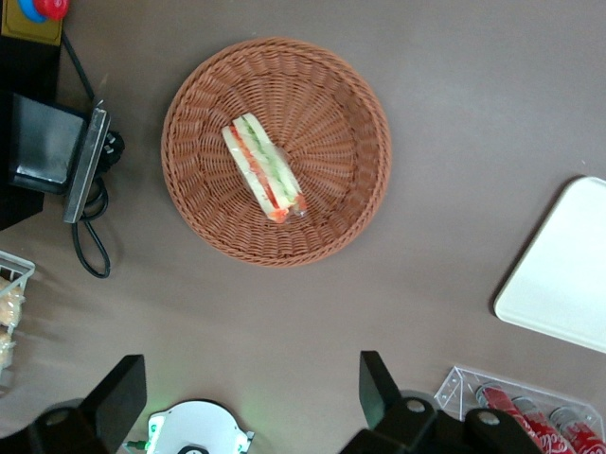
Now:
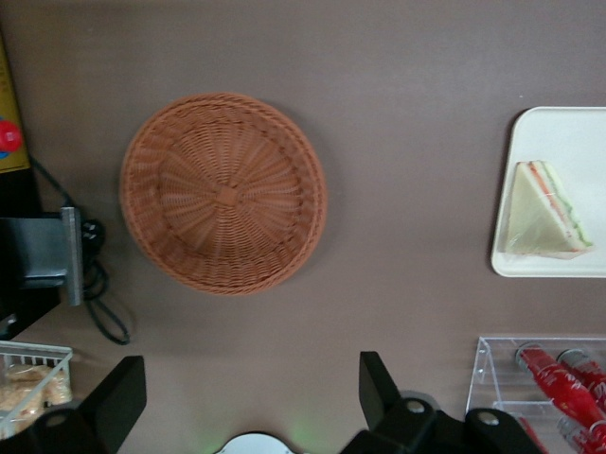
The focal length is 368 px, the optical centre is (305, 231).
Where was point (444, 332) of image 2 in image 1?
[426, 353]
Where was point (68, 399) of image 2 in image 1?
[17, 319]
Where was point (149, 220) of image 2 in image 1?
[184, 155]
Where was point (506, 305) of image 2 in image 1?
[488, 344]
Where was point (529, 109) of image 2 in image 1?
[586, 177]
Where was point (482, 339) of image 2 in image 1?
[456, 368]
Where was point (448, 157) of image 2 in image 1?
[498, 195]
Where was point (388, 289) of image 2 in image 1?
[393, 300]
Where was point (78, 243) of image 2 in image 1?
[96, 154]
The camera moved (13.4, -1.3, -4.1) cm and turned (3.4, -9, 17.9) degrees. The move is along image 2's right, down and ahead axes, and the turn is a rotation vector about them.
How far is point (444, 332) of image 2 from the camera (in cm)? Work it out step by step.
Match in image 1: (426, 353)
Lens distortion: small
Without the rotation = (426, 353) rotated by (-3.4, 9, -17.9) degrees = (536, 331)
Shift in x = 536 - 444 = 92 px
Pixels from centre = 536 - 305 = 231 px
Depth = (focal length * move right - pixels from centre * move ahead) / shift = (368 * 13.4 - 231 * (-4.1)) / 92 = (4931.2 - (-947.1)) / 92 = 5878.3 / 92 = 63.9 cm
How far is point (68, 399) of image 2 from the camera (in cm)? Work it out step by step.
Match in image 1: (17, 319)
Lens distortion: small
Without the rotation = (17, 319) rotated by (-3.4, 9, -17.9) degrees = (134, 403)
Shift in x = 134 - 68 = 66 px
Pixels from centre = 134 - 305 = -171 px
Depth = (focal length * move right - pixels from centre * move ahead) / shift = (368 * 13.4 - (-171) * (-4.1)) / 66 = (4931.2 - 701.1) / 66 = 4230.1 / 66 = 64.1 cm
